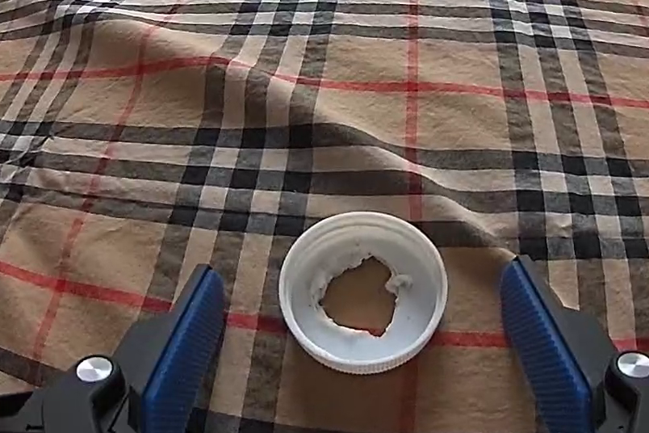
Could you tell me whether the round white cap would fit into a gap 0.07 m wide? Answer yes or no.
Yes
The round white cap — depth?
The camera is 0.121 m from the round white cap.
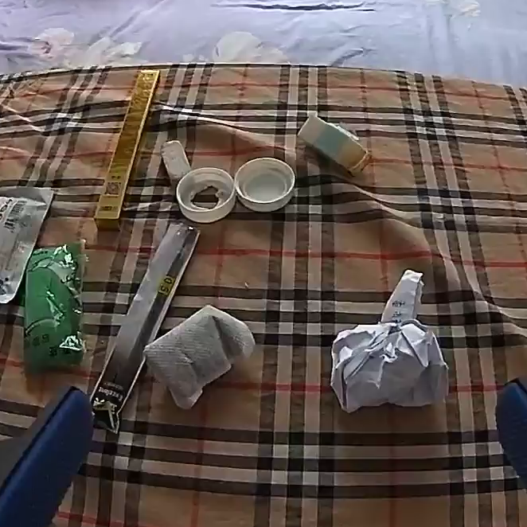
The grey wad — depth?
The camera is 0.253 m from the grey wad.
